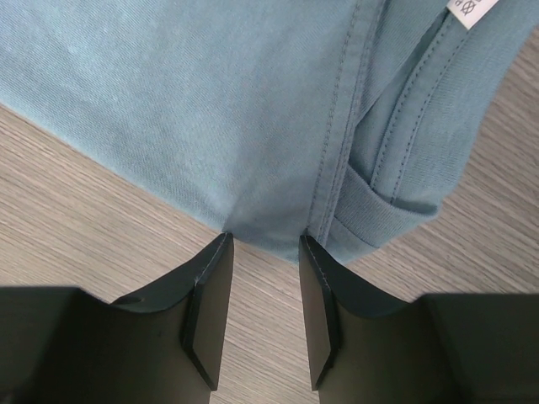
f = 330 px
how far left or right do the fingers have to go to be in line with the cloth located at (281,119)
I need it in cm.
It's 0.7 centimetres to the right.
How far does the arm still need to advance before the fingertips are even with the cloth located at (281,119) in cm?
2.7 centimetres in the pointing direction.
